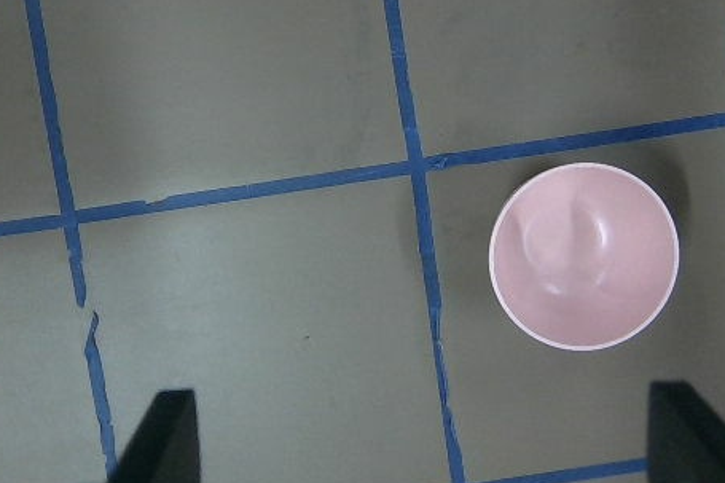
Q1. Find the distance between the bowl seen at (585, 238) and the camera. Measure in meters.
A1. The camera is 0.514 m from the bowl seen at (585, 238).

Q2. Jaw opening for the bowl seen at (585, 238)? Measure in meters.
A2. Looks like 0.118 m.

